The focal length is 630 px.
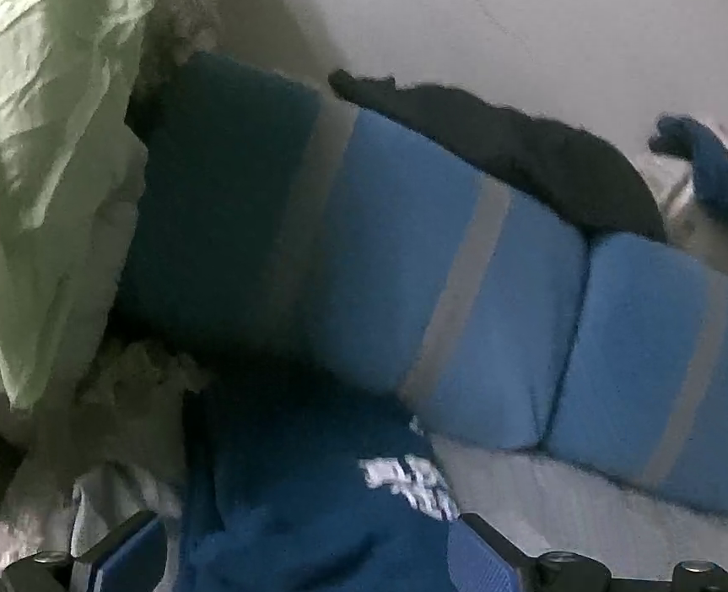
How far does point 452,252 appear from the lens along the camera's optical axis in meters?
0.702

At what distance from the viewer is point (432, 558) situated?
421 mm

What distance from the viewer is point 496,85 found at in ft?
3.237

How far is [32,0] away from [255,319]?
16.80 inches

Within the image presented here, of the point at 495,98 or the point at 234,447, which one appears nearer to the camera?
the point at 234,447

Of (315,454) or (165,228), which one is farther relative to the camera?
(165,228)

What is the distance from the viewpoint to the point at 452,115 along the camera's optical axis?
764 mm

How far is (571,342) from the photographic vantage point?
30.53 inches

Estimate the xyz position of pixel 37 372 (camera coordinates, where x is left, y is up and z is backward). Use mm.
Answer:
(184, -39, -317)

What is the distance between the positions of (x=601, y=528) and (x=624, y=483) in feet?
0.471

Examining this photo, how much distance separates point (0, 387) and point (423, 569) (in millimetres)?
307

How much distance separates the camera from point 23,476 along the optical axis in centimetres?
40.5

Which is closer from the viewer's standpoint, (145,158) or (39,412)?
(39,412)

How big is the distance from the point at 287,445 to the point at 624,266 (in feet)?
1.659

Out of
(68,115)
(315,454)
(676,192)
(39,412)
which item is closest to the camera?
(68,115)

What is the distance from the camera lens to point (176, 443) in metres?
0.538

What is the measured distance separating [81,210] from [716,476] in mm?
885

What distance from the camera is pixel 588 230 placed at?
30.79 inches

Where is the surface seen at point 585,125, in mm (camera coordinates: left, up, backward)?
(-380, 299, -1003)

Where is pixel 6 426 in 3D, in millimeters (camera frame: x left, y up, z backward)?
(287, -98, -435)

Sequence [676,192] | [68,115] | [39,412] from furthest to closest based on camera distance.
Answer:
[676,192]
[39,412]
[68,115]

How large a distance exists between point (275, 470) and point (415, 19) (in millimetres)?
771

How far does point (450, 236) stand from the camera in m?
0.700
